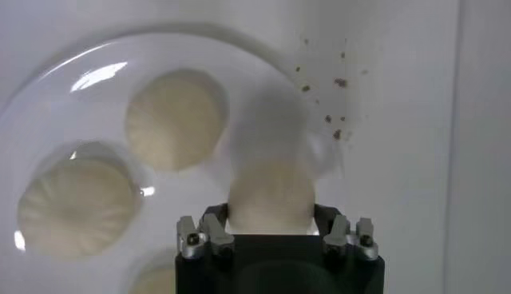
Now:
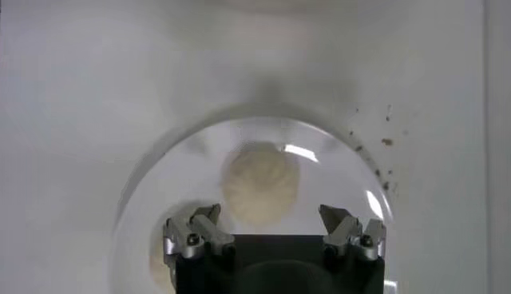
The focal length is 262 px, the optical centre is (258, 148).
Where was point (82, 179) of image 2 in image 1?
out of view
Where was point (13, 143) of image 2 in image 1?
out of view
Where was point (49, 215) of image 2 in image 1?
out of view
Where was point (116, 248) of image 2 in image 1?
out of view
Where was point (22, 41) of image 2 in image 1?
out of view
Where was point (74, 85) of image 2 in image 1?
out of view
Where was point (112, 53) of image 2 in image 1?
out of view
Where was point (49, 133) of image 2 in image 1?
out of view
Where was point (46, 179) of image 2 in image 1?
out of view
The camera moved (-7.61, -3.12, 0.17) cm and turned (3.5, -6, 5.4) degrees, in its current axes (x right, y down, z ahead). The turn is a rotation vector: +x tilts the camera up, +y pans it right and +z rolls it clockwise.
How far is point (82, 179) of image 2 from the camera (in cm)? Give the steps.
Same point in image 1: out of view, so can't triangulate
Estimated depth ≈ 26.8 cm
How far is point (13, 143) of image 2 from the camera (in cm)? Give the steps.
Same point in image 1: out of view, so can't triangulate
Estimated depth ≈ 26.1 cm
